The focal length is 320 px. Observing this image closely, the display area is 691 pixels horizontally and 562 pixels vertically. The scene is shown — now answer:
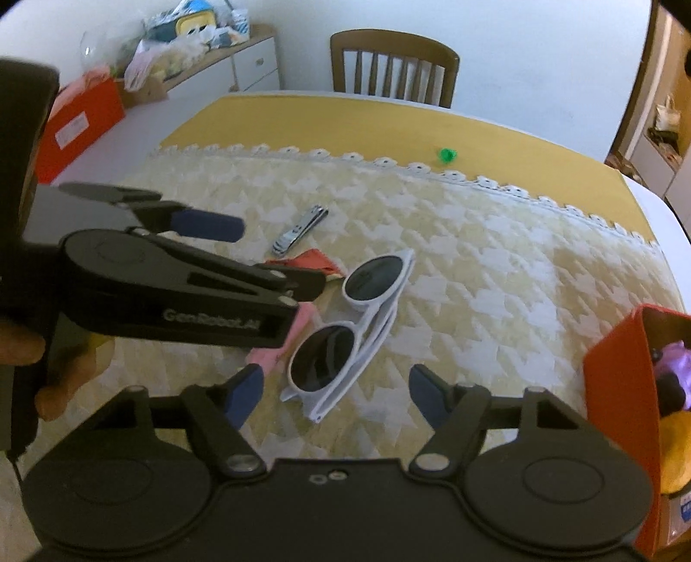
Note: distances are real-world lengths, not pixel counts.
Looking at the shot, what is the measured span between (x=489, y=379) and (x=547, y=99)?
1.111 meters

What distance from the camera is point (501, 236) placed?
0.793 feet

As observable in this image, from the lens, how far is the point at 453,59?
64.7cm

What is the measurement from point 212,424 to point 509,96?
3.902 feet

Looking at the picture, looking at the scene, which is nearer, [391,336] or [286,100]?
[391,336]

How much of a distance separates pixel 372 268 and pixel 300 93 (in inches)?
14.98

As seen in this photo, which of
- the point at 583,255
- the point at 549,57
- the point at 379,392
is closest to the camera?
the point at 379,392

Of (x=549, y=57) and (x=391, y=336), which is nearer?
(x=391, y=336)

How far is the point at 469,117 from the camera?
373 mm

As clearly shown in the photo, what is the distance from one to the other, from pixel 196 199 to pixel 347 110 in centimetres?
23.7

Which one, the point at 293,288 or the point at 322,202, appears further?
the point at 322,202

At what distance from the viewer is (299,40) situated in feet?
2.775

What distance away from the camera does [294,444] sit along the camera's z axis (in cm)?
15.8

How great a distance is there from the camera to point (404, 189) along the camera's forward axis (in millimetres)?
276

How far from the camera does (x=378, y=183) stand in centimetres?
28.3

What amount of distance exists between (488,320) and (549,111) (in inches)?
42.73

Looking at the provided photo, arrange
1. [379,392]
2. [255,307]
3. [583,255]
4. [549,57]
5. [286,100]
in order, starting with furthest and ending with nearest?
[549,57] → [286,100] → [583,255] → [379,392] → [255,307]

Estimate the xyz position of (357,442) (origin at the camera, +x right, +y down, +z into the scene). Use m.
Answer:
(0.010, 0.078, 0.158)

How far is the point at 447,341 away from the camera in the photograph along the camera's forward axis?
19.1cm

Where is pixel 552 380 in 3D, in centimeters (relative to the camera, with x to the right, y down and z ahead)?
(14.0, 5.5, 17.1)

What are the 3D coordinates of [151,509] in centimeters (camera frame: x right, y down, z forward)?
(-3.1, 3.6, 3.8)

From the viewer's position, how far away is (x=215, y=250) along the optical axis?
0.790 ft
